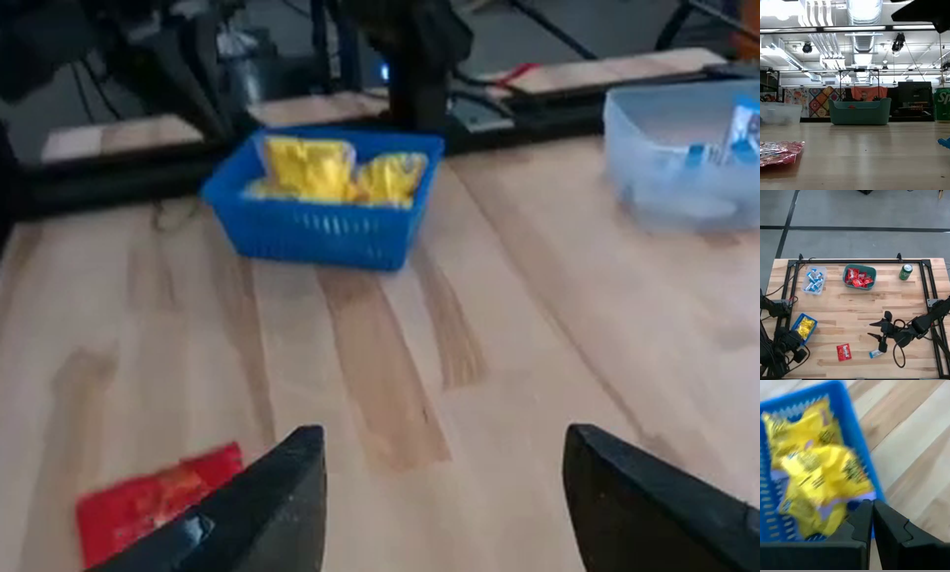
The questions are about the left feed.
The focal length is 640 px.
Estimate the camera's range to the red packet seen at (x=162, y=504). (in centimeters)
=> 31.0
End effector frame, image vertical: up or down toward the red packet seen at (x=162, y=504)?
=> down
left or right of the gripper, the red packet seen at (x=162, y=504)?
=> left
